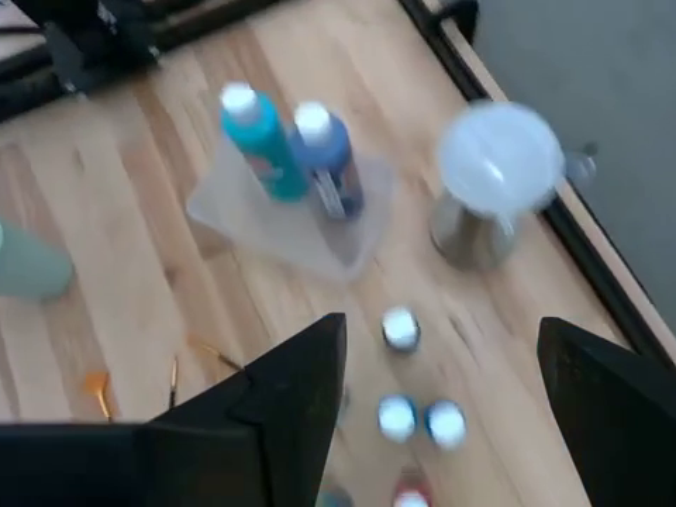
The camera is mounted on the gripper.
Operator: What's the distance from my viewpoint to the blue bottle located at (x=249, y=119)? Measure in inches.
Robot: 15.1
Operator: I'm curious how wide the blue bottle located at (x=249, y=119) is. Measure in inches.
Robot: 1.6
